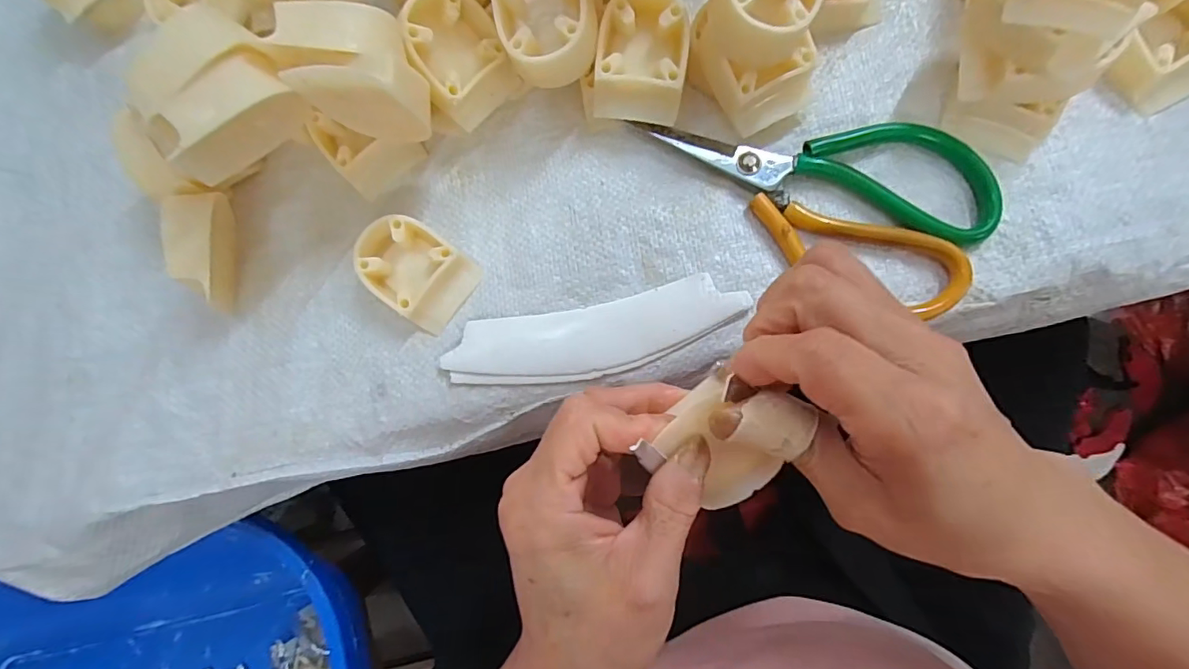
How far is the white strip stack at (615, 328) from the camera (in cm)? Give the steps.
Opposite edges: (438, 367), (753, 302)
Physical size ≈ 17.0 cm
Apparent size = sqrt((753 - 438)^2 + (367 - 302)^2) = 322 px
Focal length ≈ 510 px
Depth = focal length * physical size / apparent size = 510 * 17.0 / 322 = 26.9 cm
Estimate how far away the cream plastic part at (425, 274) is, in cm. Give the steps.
Opposite edges: (361, 233), (462, 305)
Physical size ≈ 6.7 cm
Apparent size = sqrt((462 - 361)^2 + (305 - 233)^2) = 124 px
Depth = focal length * physical size / apparent size = 510 * 6.7 / 124 = 27.6 cm
